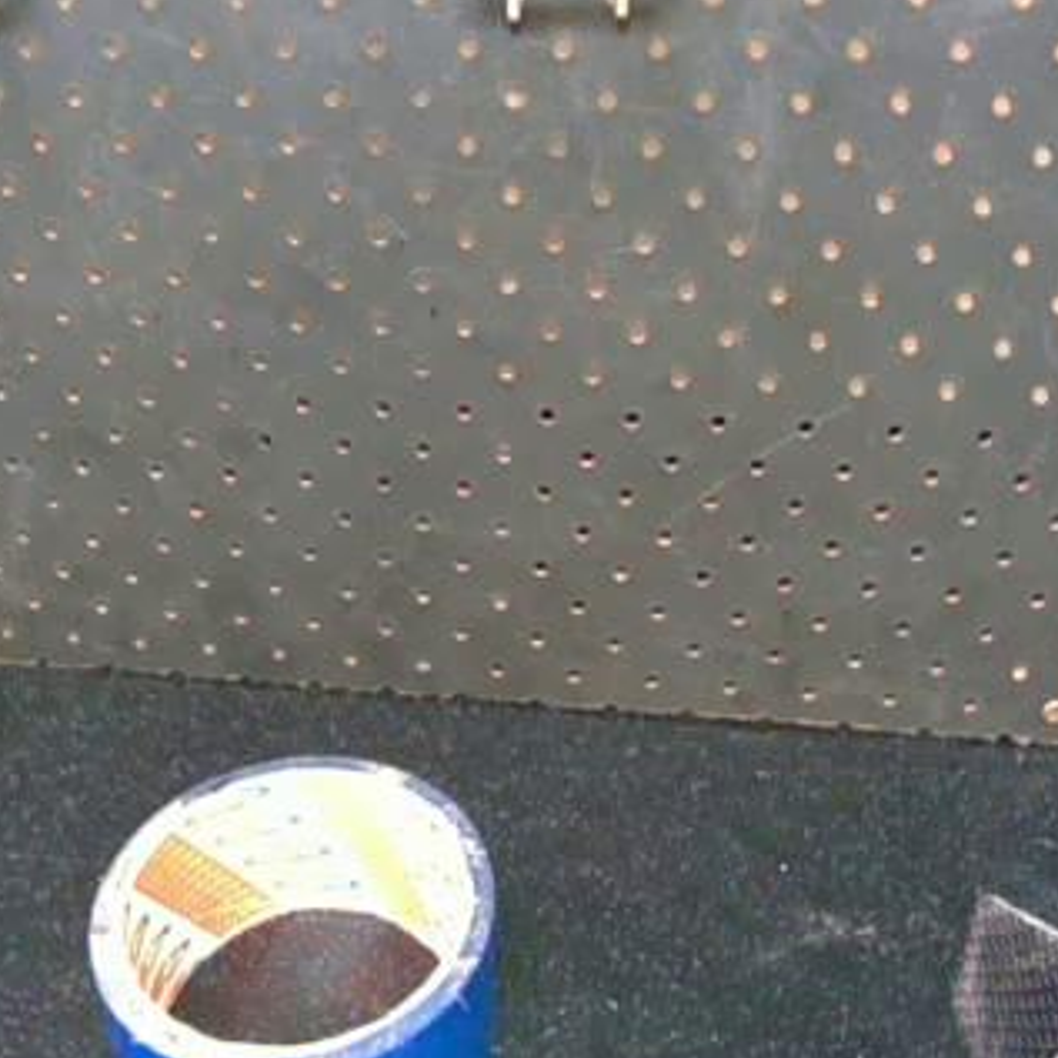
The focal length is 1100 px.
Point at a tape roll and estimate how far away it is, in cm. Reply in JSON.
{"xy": [292, 936], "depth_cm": 29.4}
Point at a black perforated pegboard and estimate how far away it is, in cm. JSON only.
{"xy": [852, 352], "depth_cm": 31.0}
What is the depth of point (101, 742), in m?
0.365
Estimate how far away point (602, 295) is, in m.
0.315
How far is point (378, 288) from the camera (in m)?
0.325
